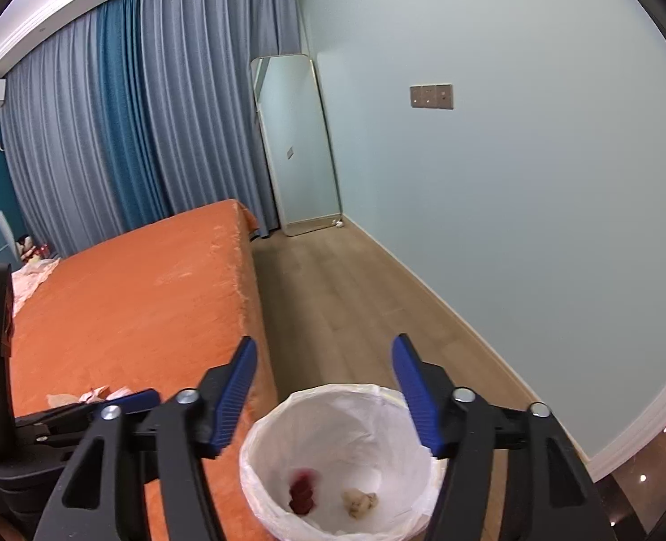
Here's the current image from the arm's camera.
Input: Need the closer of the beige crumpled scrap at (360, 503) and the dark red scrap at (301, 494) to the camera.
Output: The dark red scrap
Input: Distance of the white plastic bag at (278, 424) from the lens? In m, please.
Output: About 0.338 m
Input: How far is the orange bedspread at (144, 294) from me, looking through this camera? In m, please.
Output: About 0.719 m
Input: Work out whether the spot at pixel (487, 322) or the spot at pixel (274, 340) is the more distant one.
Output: The spot at pixel (274, 340)
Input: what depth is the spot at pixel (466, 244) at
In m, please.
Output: About 0.932 m
